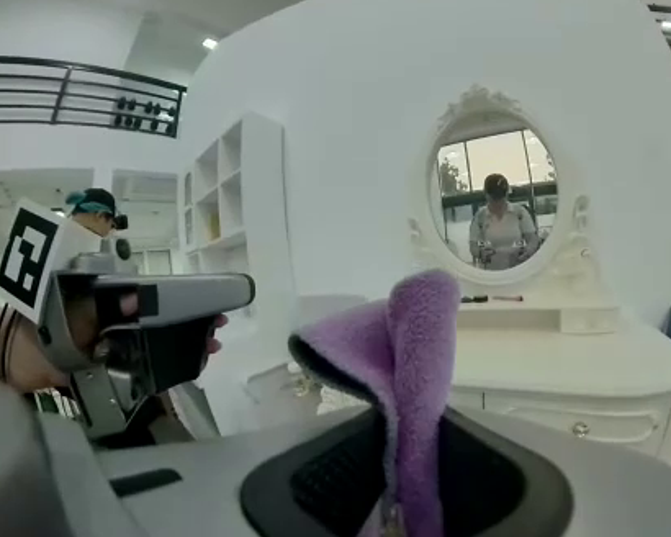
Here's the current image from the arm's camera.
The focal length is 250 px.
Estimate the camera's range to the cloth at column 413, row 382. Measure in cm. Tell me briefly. Depth: 8.9 centimetres.
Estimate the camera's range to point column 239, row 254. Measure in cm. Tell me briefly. Depth: 159.8 centimetres.
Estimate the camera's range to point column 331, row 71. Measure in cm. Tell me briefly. Depth: 117.0 centimetres.
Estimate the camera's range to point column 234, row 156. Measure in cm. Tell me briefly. Depth: 151.8 centimetres.
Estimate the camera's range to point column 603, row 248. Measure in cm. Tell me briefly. Depth: 44.7 centimetres.
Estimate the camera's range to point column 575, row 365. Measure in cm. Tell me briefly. Depth: 32.3 centimetres.
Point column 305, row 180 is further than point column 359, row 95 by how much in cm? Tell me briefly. About 27.6 centimetres further away.
